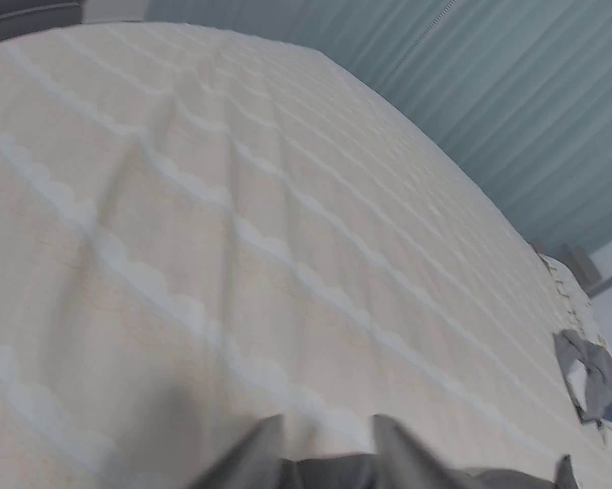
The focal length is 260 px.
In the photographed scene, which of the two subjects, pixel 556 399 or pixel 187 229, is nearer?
pixel 187 229

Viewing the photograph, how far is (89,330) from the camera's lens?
3.83 inches

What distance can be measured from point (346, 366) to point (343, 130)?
0.388 meters

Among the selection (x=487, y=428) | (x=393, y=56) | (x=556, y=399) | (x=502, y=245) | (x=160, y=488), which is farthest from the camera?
(x=393, y=56)

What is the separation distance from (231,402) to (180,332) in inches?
1.67

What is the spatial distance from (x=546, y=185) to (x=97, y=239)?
6.039 feet

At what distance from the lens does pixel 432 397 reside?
0.566 feet

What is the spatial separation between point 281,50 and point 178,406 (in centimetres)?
83.9

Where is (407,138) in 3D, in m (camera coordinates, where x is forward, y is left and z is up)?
(0.696, -0.275, 0.302)

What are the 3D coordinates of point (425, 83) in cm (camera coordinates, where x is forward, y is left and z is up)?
(116.2, -57.0, 82.1)

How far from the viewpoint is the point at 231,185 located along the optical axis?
0.203 meters

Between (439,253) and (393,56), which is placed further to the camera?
(393,56)

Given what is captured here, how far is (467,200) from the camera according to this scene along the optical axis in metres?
0.670

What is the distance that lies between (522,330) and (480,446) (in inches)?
12.41

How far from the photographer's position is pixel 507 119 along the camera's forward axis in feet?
3.591

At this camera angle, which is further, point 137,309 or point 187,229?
point 187,229

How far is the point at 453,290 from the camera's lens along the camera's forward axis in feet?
0.963

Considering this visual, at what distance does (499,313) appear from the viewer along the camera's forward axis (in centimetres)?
34.3

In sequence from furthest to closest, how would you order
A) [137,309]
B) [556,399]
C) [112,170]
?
[556,399] > [112,170] > [137,309]

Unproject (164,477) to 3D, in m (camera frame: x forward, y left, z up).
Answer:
(0.075, 0.060, -0.091)

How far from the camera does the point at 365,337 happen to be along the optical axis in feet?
0.583

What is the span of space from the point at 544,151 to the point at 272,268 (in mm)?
1674

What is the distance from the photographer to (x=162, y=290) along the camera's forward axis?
0.420 feet
